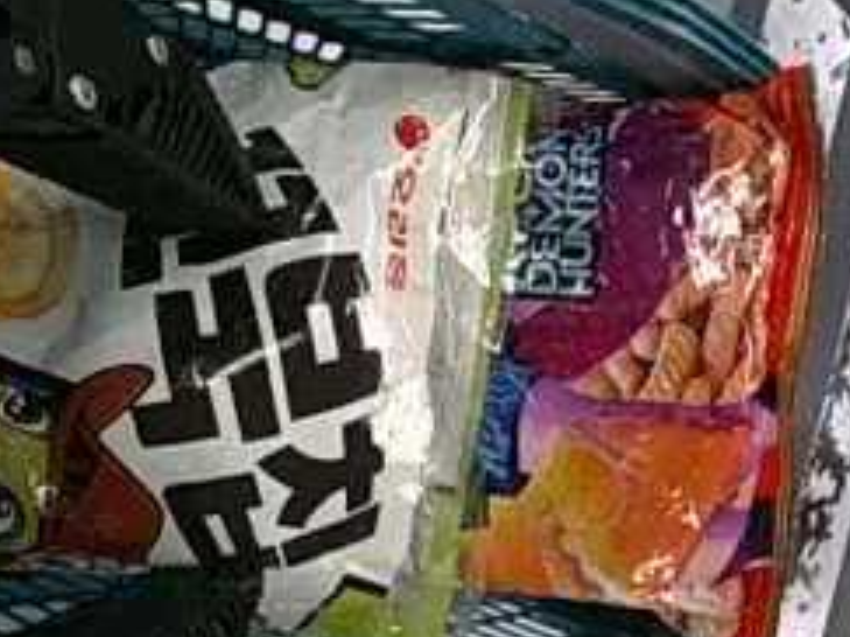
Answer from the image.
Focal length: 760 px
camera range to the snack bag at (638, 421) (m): 0.212
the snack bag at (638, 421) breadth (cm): 8.2
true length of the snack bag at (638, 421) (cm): 14.2
